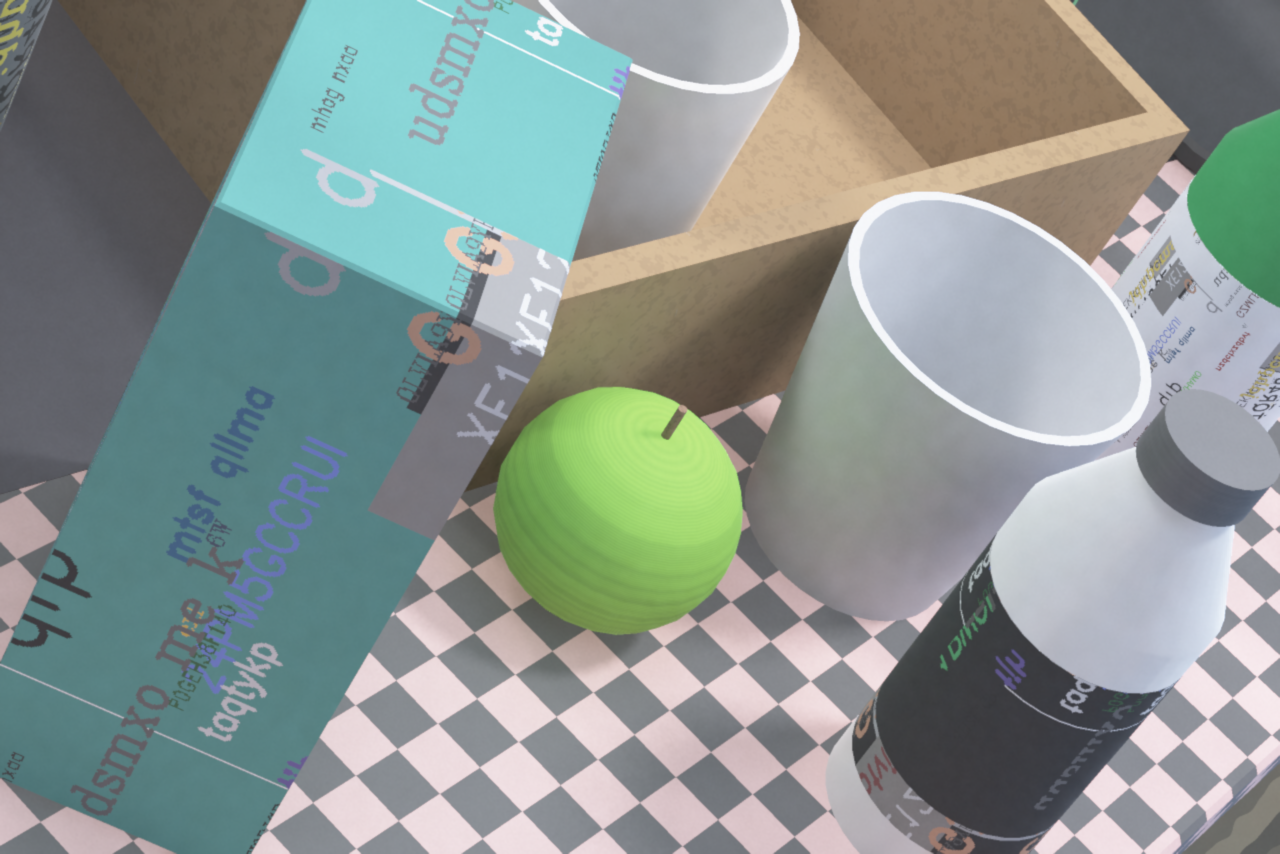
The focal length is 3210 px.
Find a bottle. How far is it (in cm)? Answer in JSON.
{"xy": [1055, 642], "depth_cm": 73.9}
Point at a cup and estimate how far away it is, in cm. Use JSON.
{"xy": [902, 451], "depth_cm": 80.6}
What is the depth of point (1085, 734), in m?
0.76
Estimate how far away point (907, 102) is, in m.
1.01
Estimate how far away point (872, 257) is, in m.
0.84
